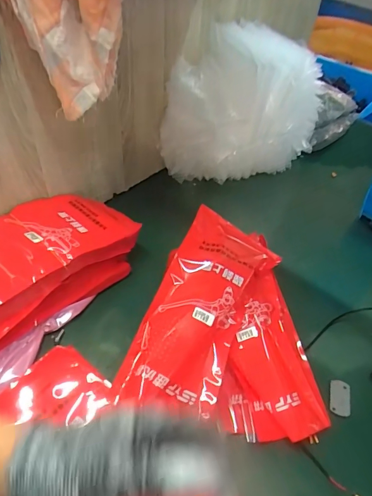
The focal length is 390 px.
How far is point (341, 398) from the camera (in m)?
0.57
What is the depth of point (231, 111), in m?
0.77
